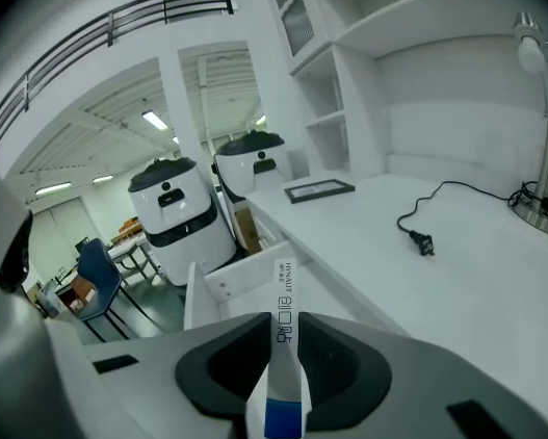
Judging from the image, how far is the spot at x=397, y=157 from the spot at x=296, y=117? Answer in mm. 832 mm
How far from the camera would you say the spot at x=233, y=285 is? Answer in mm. 335 mm
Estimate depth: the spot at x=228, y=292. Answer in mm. 334 mm
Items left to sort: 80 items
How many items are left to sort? 80 items
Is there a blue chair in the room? Yes, there is a blue chair.
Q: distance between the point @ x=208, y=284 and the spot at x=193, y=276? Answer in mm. 53 mm
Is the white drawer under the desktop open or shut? It is open.
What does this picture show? A gripper holds a slim white item with a blue end near a white desk, with two white machines with dark tops and a blue chair in the background.
